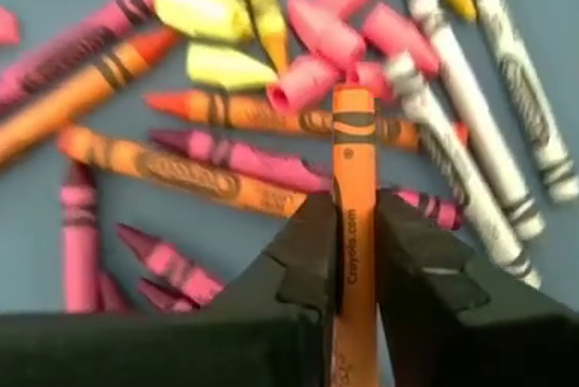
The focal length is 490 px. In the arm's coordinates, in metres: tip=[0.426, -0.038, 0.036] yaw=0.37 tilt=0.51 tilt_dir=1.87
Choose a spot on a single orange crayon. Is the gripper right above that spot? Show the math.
Single orange crayon: pixel (351, 223)
Spot straight below the gripper: (336, 219)
Offset right in the image ≈ -0.003 m
Offset up in the image ≈ 0.000 m
Image right, in the arm's axes = (cos(yaw), sin(yaw)) = (cos(0.37), sin(0.37)) = (0.932, 0.362)
Image up, in the arm's axes = (-sin(yaw), cos(yaw)) = (-0.362, 0.932)
Move = offset right · image right + offset up · image up = -0.003 · (0.932, 0.362) + 0.000 · (-0.362, 0.932) = (-0.003, -0.001) m
Target = tip + move = (0.426, -0.038) + (-0.003, -0.001) = (0.423, -0.039) m
Length of the move = √((-0.003)² + (-0.001)²) = 0.003 m
Lined up (within 0.02 m)? 0.003 < 0.02, so yes
